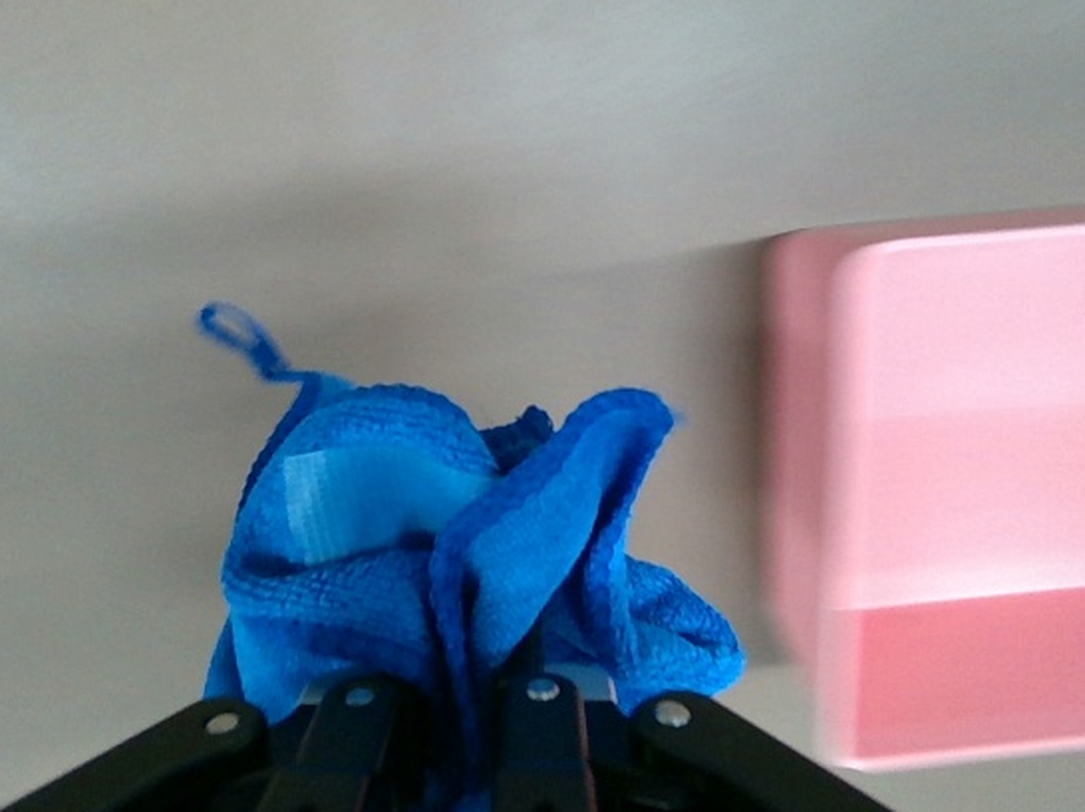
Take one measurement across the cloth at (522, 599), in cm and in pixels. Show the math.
Real size ~ 11.5 cm
Endpoints: (230, 539), (738, 644)
Size in pixels = sqrt((738 - 230)**2 + (644 - 539)**2) = 519 px
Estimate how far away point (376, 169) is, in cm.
34.9
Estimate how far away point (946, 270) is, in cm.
37.4
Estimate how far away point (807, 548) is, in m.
0.347
